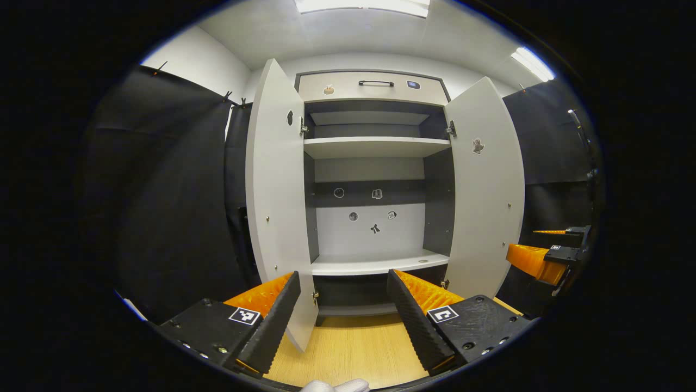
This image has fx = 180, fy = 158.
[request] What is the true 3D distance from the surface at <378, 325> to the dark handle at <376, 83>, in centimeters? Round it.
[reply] 101 centimeters or so.
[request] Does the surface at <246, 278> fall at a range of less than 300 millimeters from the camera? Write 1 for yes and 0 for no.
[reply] 0
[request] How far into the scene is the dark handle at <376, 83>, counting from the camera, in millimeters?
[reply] Estimated at 422 millimeters.
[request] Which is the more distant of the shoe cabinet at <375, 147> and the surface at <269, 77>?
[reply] the shoe cabinet at <375, 147>
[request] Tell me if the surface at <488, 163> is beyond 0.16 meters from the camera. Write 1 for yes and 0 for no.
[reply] 1
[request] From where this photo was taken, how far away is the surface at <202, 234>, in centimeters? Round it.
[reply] 61 centimeters.
